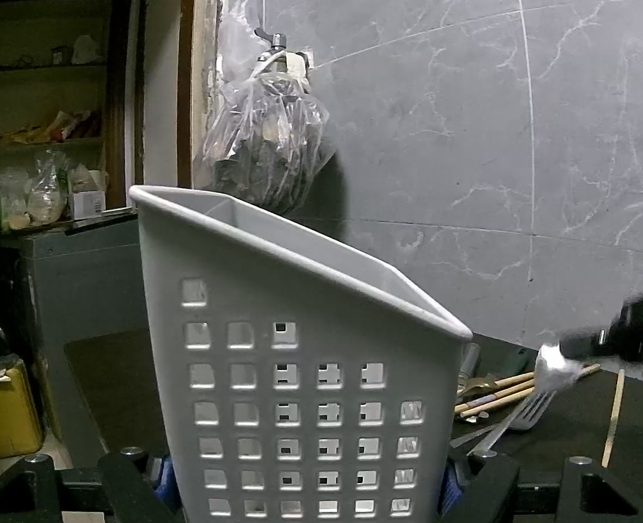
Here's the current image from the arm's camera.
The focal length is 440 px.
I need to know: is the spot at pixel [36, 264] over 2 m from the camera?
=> no
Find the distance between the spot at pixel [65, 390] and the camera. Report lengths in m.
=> 1.073 m
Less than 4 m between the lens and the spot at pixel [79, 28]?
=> yes
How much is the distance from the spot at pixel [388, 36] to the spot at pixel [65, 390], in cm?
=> 119.7 cm
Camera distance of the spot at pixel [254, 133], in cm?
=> 64.3 cm
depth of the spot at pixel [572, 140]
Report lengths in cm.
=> 45.5 cm
